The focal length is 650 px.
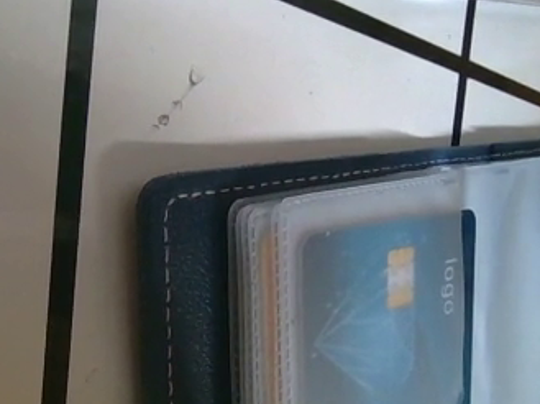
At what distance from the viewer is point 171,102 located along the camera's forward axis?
0.326 ft

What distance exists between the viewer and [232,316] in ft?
0.325

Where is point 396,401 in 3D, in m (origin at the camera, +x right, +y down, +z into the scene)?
(0.024, 0.038, 0.123)

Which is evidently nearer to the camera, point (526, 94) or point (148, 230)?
point (148, 230)

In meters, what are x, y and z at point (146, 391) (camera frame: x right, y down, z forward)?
(-0.018, 0.028, 0.094)

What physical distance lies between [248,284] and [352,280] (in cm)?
2.2

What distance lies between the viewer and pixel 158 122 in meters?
0.098

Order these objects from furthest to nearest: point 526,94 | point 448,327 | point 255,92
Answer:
point 526,94 > point 448,327 > point 255,92

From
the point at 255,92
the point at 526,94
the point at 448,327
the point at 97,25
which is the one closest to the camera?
the point at 97,25

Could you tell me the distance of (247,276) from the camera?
3.85 inches

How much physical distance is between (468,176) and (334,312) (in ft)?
0.169

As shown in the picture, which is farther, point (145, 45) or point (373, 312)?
point (373, 312)

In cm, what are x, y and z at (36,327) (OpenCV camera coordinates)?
(-3.2, 1.7, 8.5)

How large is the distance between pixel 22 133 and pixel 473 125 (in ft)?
0.382

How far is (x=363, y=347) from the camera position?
11.5 centimetres

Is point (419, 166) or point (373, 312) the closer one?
point (373, 312)

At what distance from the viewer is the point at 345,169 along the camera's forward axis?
0.401 feet

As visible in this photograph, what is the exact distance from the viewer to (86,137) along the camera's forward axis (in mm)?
89

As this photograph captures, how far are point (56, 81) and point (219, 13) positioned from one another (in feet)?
0.102

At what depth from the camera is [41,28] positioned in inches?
3.30

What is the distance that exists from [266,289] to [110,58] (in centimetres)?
4.1

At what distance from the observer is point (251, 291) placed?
3.84 inches

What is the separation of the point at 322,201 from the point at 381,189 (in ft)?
0.054
